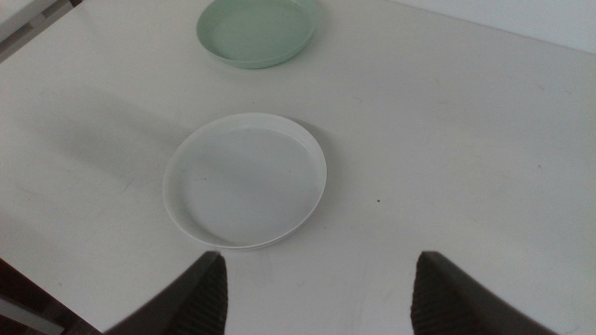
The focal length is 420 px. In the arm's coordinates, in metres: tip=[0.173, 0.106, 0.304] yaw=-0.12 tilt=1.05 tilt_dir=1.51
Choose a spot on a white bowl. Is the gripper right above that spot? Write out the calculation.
White bowl: at (246, 179)
Spot straight below the gripper: below the image
Offset right in the image: about -0.096 m
Offset up in the image: about 0.255 m
Image right, in the arm's axes = (cos(yaw), sin(yaw)) = (cos(-0.12), sin(-0.12)) = (0.993, -0.120)
Image up, in the arm's axes = (-sin(yaw), cos(yaw)) = (0.120, 0.993)
Move = offset right * image right + offset up * image up = -0.096 * (0.993, -0.120) + 0.255 * (0.120, 0.993) = (-0.065, 0.265) m
Target = tip + move = (0.173, 0.106) + (-0.065, 0.265) = (0.108, 0.371) m
Length of the move = sqrt((-0.065)^2 + 0.265^2) = 0.273 m
Lined up (within 0.02 m)? 0.273 >= 0.02, so no
